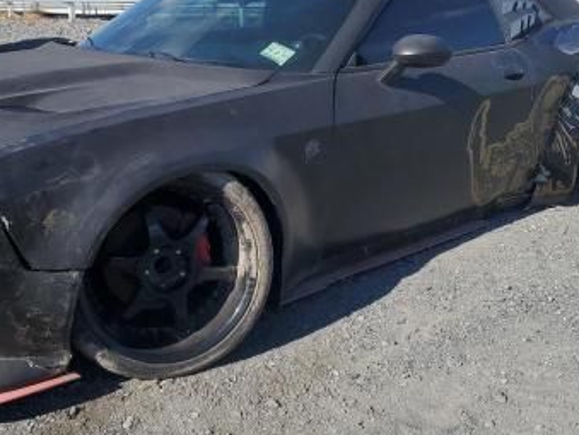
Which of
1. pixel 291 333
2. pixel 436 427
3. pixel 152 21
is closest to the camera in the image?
pixel 436 427

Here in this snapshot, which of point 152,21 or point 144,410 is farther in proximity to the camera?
point 152,21

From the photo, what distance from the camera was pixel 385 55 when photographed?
3.68 metres

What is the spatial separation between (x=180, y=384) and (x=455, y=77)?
1.94 m

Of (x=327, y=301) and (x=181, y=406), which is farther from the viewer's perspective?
(x=327, y=301)

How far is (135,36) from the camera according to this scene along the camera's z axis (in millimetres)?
4001

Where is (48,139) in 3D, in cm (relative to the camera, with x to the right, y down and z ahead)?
(-76, -25, 256)

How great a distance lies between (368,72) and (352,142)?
13.6 inches

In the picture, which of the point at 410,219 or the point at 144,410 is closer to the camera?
the point at 144,410

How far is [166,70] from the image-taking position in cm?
344

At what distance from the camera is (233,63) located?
3.48 meters

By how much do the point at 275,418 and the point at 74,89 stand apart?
4.66 feet

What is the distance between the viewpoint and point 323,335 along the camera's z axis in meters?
3.39

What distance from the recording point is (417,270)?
404 cm

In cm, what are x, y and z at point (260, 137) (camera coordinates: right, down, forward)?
(-11, -30, 307)

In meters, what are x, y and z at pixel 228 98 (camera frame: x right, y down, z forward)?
(-0.23, -0.45, 3.08)

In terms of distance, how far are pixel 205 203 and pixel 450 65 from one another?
5.04 feet

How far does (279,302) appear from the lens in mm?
3316

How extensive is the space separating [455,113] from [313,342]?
129 cm

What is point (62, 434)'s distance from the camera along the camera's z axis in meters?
2.70

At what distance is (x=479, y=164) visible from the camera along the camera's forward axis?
411 centimetres

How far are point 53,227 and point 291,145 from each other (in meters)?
1.03

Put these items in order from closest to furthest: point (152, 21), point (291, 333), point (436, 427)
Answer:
point (436, 427) < point (291, 333) < point (152, 21)
